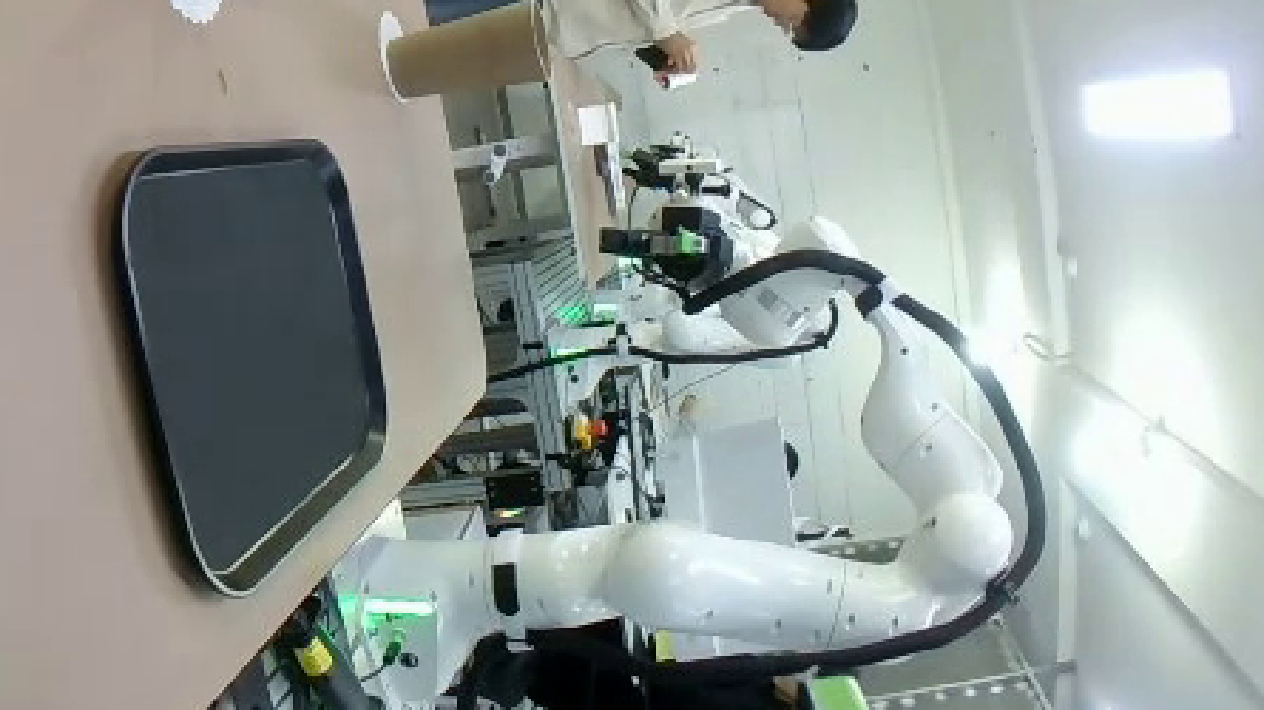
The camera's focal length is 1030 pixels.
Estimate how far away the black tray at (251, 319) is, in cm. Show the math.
True span ≈ 26.2 cm
Edge pixels: (215, 145), (294, 543)
Span in pixels = √((294 - 215)² + (543 - 145)²) = 406 px
Distance = focal length × true span / span in pixels = 1030 × 26.2 / 406 = 66.5 cm
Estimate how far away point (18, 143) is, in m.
0.439
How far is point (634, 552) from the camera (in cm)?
106.0
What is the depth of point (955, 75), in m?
4.758
